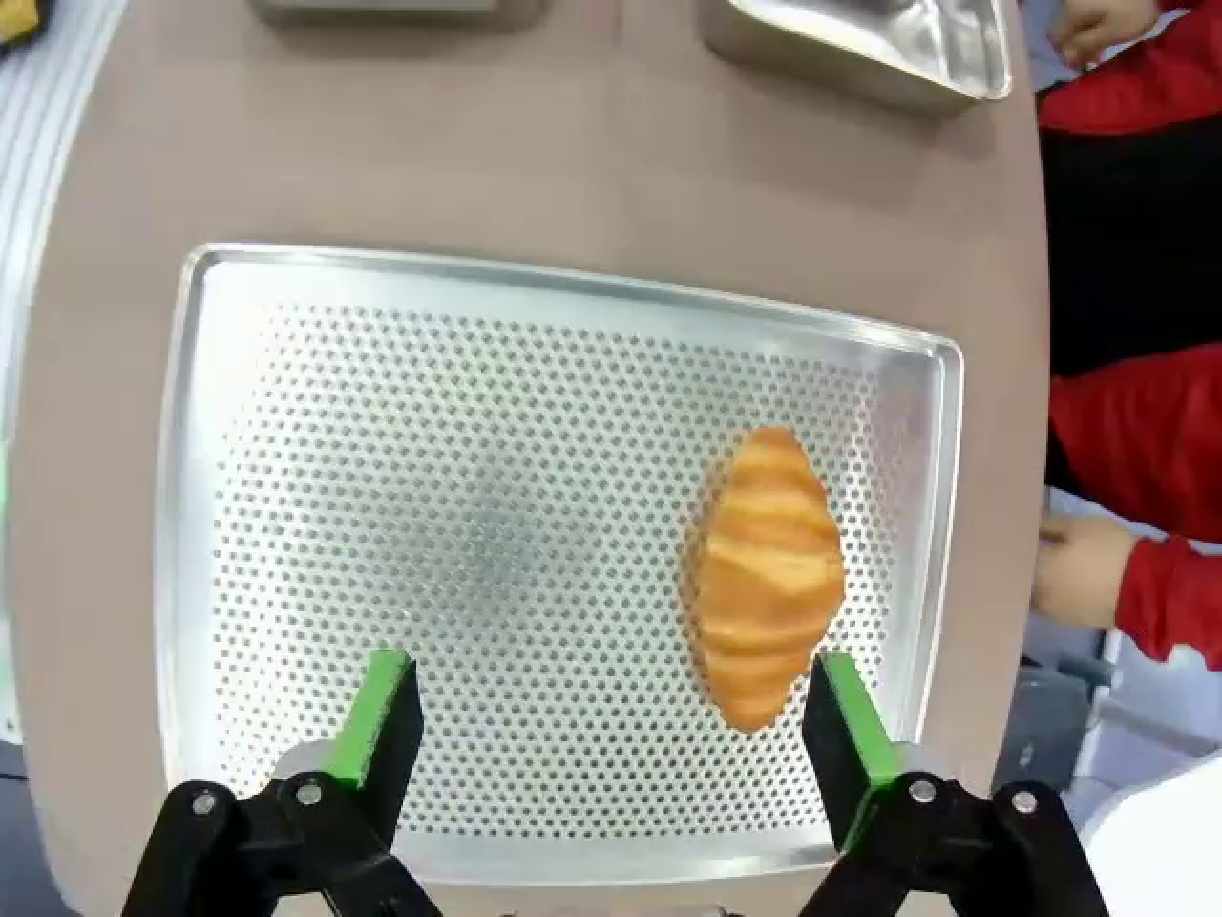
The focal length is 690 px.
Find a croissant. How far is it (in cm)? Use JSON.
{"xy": [764, 574], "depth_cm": 29.0}
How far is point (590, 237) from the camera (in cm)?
32.3
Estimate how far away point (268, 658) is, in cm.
29.7
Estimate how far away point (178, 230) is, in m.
0.286
